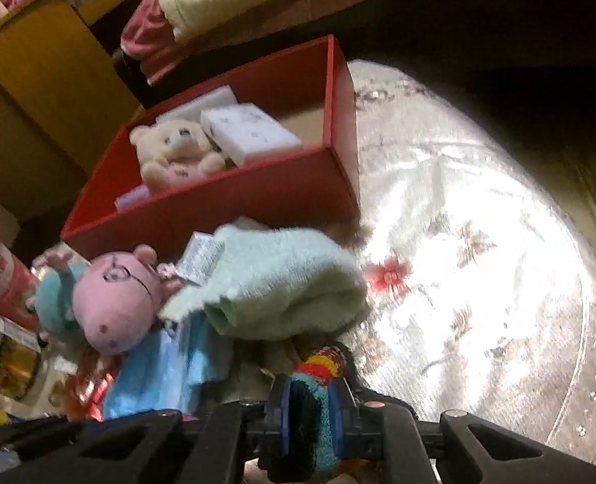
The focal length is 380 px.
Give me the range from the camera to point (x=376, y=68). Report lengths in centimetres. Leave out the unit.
40.3
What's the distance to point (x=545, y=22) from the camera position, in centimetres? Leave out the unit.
38.6
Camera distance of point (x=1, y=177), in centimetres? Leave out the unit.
85.2
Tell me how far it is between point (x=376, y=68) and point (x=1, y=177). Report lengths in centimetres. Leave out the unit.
105.5
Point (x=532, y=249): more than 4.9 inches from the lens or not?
Yes.
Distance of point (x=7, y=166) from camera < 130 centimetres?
Yes.
